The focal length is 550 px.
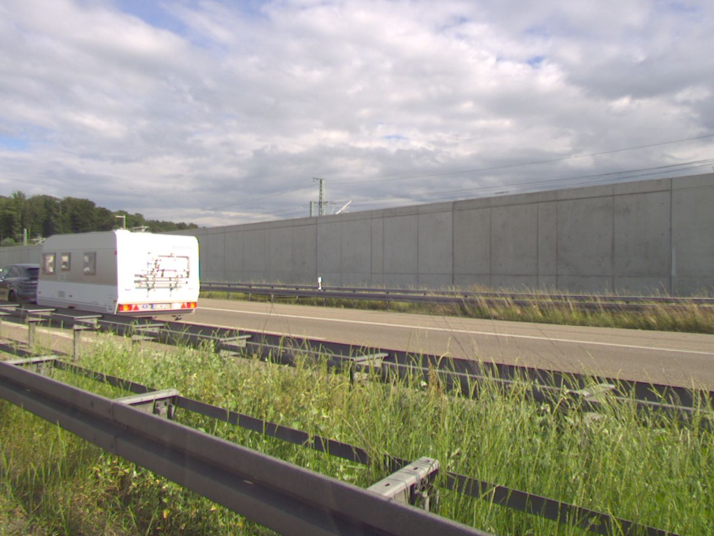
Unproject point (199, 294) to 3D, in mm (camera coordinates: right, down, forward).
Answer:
(-3204, 517, 11216)

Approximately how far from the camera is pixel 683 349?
11.1 metres

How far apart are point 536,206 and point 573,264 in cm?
310

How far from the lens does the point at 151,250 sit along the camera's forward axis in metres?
11.8

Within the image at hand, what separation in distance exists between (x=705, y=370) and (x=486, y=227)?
18.7 m

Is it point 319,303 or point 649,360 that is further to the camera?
point 319,303

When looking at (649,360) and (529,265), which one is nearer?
(649,360)

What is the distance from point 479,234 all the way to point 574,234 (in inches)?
183

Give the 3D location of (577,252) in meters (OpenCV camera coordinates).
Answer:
(9.62, -0.65, 23.98)

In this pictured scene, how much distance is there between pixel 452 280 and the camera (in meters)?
28.2

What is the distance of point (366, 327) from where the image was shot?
15588 mm

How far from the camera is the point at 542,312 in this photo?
1913 centimetres

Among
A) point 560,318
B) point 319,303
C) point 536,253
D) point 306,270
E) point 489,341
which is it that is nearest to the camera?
point 489,341

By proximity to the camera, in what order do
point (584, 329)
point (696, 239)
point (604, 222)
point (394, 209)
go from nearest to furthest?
1. point (584, 329)
2. point (696, 239)
3. point (604, 222)
4. point (394, 209)

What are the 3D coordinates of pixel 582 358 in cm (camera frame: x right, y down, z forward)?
(401, 156, 983)

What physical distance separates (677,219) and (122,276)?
2000 cm

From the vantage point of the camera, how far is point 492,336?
13546mm

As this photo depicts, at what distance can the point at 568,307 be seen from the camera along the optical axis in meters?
18.3

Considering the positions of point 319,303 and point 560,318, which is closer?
point 560,318

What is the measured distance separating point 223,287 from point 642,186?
723 inches

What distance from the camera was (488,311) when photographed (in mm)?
20055

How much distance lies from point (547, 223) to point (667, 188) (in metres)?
5.00

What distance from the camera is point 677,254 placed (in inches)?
844
